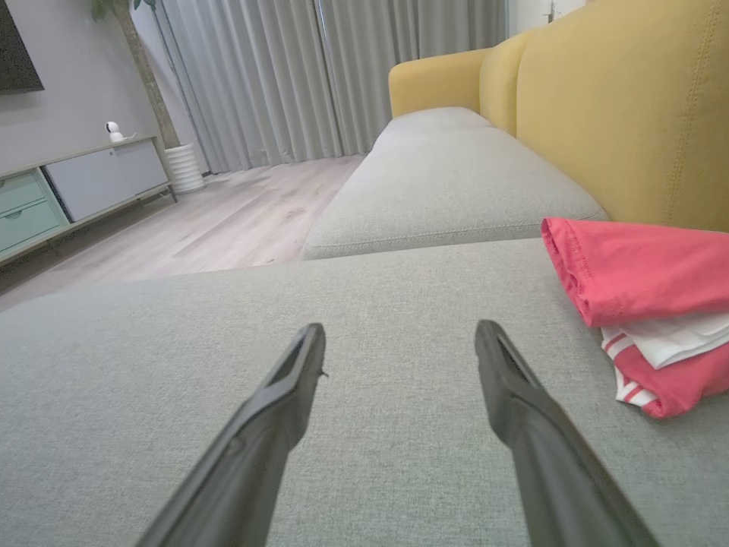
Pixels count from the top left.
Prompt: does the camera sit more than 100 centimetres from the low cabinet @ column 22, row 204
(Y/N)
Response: Y

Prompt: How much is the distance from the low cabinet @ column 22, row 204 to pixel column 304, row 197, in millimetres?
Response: 1427 millimetres

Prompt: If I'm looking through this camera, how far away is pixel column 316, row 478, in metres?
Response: 0.202 metres

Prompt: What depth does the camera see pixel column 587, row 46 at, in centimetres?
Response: 74.2 centimetres

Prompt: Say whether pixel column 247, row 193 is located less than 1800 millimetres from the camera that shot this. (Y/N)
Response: N

